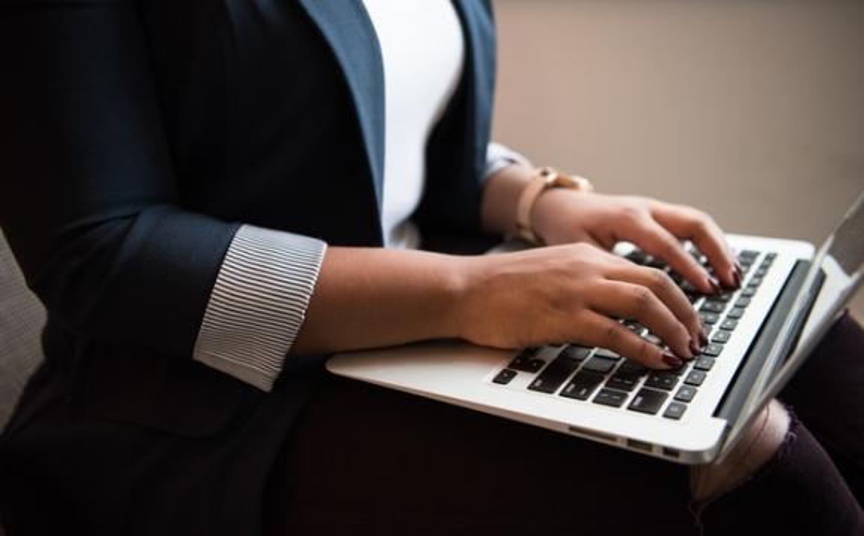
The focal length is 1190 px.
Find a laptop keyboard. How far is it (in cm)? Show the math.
Pixel: (629, 374)
Endpoints: (498, 383), (775, 255)
Size in the image = sqrt((775 - 498)^2 + (383 - 255)^2) = 305 px
Real size: about 17.1 cm
Depth = focal length * real size / size in the image = 1190 * 17.1 / 305 = 66.7 cm
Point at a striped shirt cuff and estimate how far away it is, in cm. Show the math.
Pixel: (258, 304)
Endpoints: (230, 374), (288, 233)
Size in the image = sqrt((288 - 230)^2 + (374 - 233)^2) = 152 px
Real size: about 8.9 cm
Depth = focal length * real size / size in the image = 1190 * 8.9 / 152 = 69.7 cm
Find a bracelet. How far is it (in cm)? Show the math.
Pixel: (534, 194)
Endpoints: (516, 230), (565, 174)
Size in the image = sqrt((565 - 516)^2 + (230 - 174)^2) = 74 px
Real size: about 5.8 cm
Depth = focal length * real size / size in the image = 1190 * 5.8 / 74 = 93.3 cm
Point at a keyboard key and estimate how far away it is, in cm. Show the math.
Pixel: (554, 375)
Endpoints: (531, 389), (574, 359)
Size in the image = sqrt((574 - 531)^2 + (389 - 359)^2) = 52 px
Real size: about 3.0 cm
Depth = focal length * real size / size in the image = 1190 * 3.0 / 52 = 68.7 cm
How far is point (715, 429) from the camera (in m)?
0.608
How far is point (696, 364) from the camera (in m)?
0.677
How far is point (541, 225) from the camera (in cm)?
92.3
